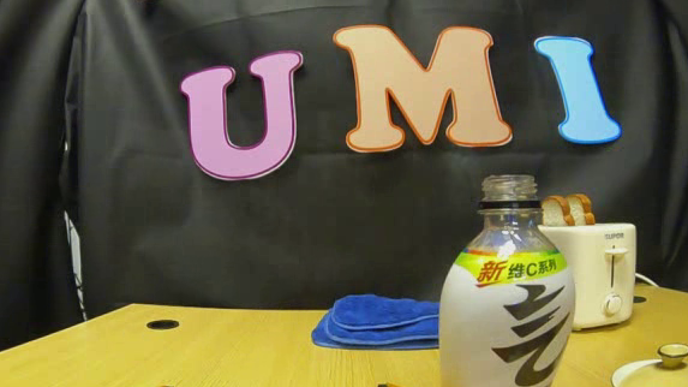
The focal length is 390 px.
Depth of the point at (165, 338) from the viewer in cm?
47.3cm.

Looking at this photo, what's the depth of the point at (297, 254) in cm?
76.5cm.

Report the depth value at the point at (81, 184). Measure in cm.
67.6cm.

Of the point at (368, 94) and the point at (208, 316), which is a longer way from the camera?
The point at (368, 94).

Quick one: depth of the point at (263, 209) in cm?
77.8cm.

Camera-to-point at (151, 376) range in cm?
33.2cm.

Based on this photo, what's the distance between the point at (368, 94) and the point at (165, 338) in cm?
64.6cm.

